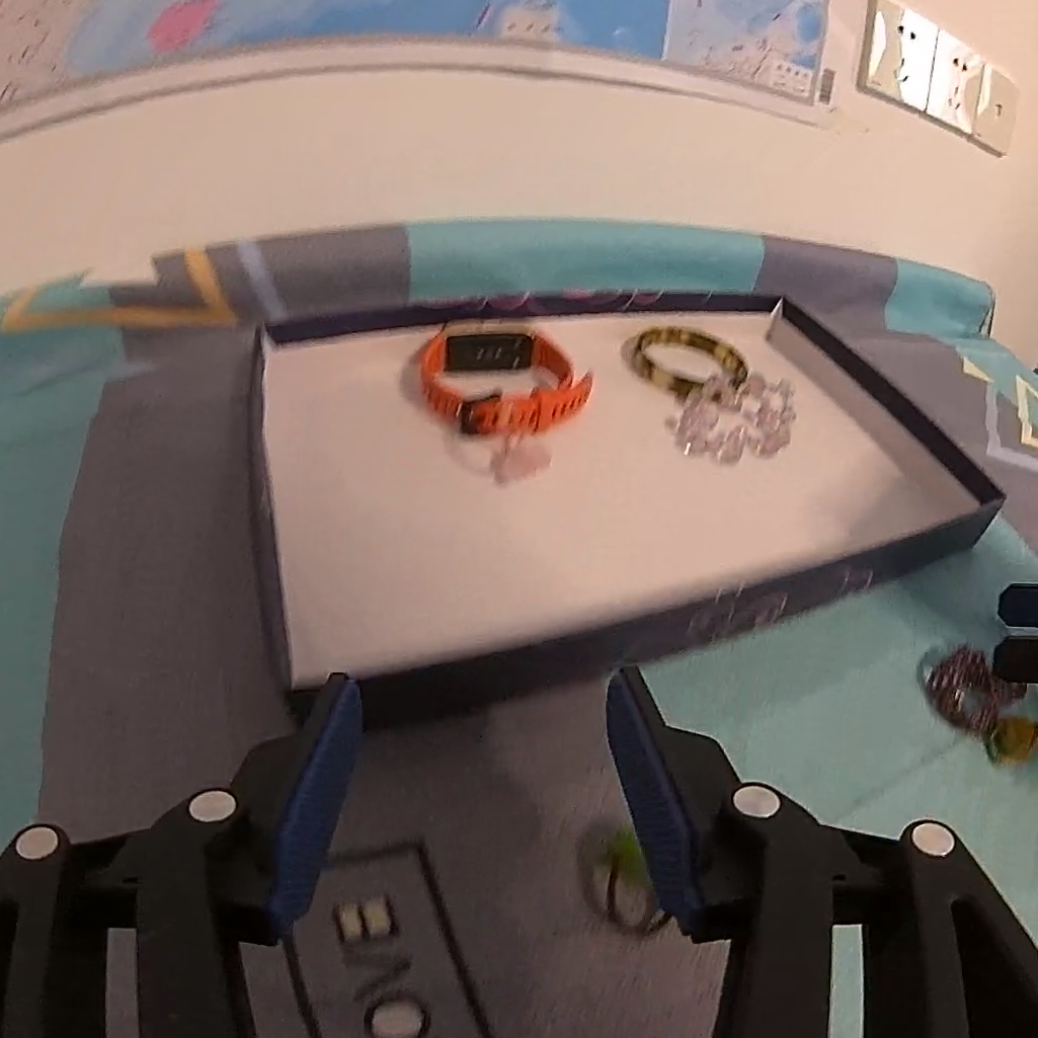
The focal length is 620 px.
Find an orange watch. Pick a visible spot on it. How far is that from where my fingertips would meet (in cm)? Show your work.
Where the fingertips would meet: pixel (479, 688), depth ≈ 13.1 cm
Orange watch: pixel (451, 351), depth ≈ 27.3 cm
Ahead = object depth - fingertip depth = 27.3 - 13.1 = 14.2 cm
Right of the fingertips ≈ -1.3 cm
Down from the fingertips ≈ -11.3 cm
Distance = √(ahead² + right² + down²) = √(14.2² + (-1.3)² + (-11.3)²) = 18.2 cm
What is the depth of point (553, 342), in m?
0.273
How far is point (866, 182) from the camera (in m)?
0.379
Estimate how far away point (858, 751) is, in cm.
15.8
